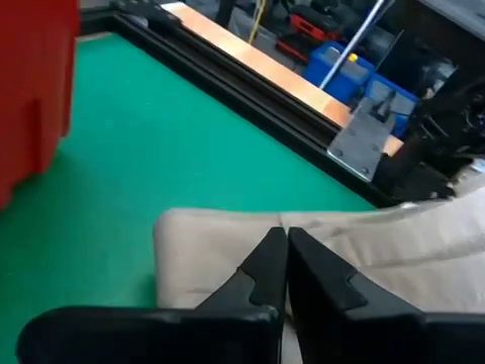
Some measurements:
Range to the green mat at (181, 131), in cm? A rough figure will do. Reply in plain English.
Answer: From the lens, the green mat at (181, 131) is about 29 centimeters away.
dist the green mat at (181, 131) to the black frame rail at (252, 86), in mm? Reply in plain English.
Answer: The distance of the green mat at (181, 131) from the black frame rail at (252, 86) is about 129 millimeters.
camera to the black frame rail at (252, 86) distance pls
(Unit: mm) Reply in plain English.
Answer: The black frame rail at (252, 86) appears at a camera distance of 378 millimeters.
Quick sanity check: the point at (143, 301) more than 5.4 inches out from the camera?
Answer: Yes.
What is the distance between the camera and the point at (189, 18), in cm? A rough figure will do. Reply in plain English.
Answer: The point at (189, 18) appears at a camera distance of 43 centimeters.
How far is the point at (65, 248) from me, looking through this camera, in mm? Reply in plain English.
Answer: The point at (65, 248) sits 185 millimeters from the camera.
